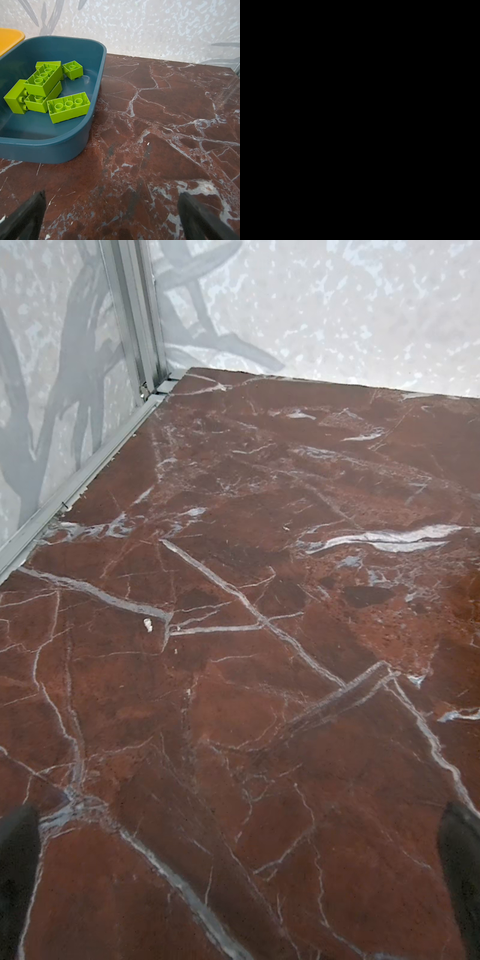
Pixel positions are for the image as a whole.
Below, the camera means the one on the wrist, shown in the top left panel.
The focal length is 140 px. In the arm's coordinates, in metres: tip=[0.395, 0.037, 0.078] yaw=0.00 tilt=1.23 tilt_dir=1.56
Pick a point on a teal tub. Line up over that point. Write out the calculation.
Teal tub: at (22, 143)
Going straight down, the gripper lands at: (105, 219)
Gap right in the image ≈ -0.076 m
Gap up in the image ≈ 0.042 m
Image right, in the arm's axes = (cos(yaw), sin(yaw)) = (cos(0.00), sin(0.00)) = (1.000, 0.000)
Image up, in the arm's axes = (-sin(yaw), cos(yaw)) = (0.000, 1.000)
Move = gap right × image right + gap up × image up = -0.076 × (1.000, 0.000) + 0.042 × (0.000, 1.000) = (-0.076, 0.042) m
Goal = tip + move = (0.395, 0.037) + (-0.076, 0.042) = (0.319, 0.079) m
Distance to move = √((-0.076)² + 0.042²) = 0.087 m
Already lined up (within 0.02 m)? 0.087 ≥ 0.02, so no
